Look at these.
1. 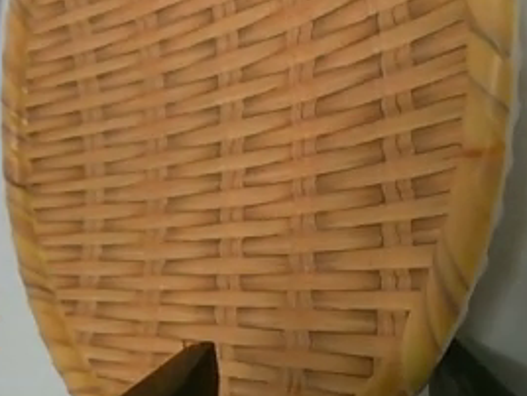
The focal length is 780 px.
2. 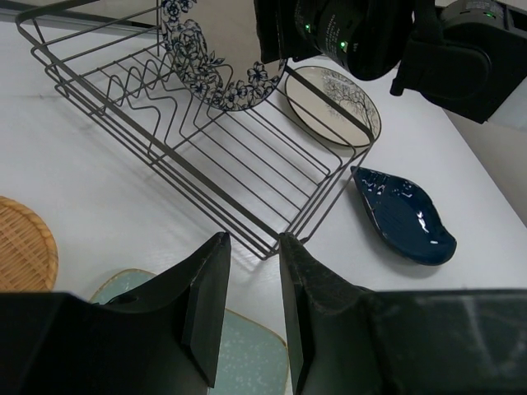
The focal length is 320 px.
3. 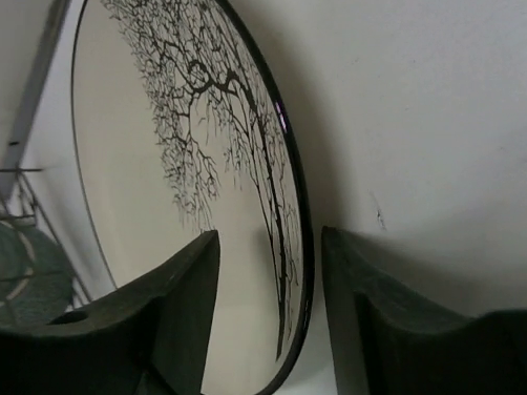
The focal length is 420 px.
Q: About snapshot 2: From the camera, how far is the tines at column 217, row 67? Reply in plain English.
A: I'd say 450 mm.
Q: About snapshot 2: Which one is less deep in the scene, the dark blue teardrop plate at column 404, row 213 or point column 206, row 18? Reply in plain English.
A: Point column 206, row 18.
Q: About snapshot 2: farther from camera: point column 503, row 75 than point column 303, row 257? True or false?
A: True
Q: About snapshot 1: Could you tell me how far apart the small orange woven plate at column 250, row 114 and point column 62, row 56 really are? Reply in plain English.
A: Roughly 81 mm.
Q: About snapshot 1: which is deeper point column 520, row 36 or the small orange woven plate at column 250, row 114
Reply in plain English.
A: The small orange woven plate at column 250, row 114 is the more distant one.
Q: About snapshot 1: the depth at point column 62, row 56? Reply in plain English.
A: The camera is 228 mm from point column 62, row 56.
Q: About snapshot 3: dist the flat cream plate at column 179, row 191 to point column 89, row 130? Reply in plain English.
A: They're about 115 mm apart.
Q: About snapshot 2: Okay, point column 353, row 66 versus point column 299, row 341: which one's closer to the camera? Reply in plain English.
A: Point column 299, row 341 is in front.
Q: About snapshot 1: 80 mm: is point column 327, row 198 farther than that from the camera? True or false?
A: True
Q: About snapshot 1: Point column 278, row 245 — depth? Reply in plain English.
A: 161 mm from the camera.
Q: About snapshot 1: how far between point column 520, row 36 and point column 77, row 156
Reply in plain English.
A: Approximately 138 mm.
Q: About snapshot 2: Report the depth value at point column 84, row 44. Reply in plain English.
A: Looks like 494 mm.
